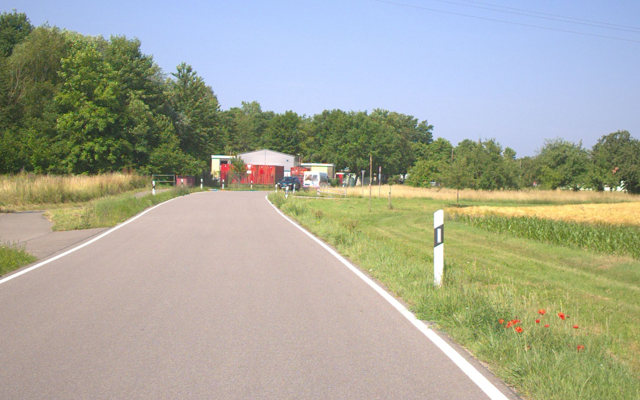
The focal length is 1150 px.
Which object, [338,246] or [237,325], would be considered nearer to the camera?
[237,325]

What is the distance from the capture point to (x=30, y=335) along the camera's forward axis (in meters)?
11.3

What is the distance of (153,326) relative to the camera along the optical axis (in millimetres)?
12142

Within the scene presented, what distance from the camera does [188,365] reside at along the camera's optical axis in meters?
9.50

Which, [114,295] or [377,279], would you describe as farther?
[377,279]

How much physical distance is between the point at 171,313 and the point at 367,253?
9.48 m

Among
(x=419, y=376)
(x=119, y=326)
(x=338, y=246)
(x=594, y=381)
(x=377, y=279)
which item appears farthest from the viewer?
(x=338, y=246)

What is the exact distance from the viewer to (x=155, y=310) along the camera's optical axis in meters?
13.4

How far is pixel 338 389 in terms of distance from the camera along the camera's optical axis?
28.0ft

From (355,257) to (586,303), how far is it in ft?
14.6

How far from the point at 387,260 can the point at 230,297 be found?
5262mm

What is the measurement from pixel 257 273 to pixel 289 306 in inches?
186

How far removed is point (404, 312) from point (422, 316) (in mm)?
414

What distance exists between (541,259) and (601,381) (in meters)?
25.4

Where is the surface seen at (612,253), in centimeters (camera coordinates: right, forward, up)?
(902, 3563, -166)

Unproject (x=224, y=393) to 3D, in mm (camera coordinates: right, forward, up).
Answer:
(-680, 8277, -1375)

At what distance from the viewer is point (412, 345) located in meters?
10.7

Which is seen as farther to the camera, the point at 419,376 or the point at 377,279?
the point at 377,279

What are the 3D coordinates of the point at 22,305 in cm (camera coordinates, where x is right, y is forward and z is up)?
(-358, 1387, -126)

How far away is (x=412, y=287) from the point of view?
15.5 metres

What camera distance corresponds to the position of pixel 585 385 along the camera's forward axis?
25.0 feet

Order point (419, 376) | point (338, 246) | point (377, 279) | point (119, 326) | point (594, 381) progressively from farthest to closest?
1. point (338, 246)
2. point (377, 279)
3. point (119, 326)
4. point (419, 376)
5. point (594, 381)

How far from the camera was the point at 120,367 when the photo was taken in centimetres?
939
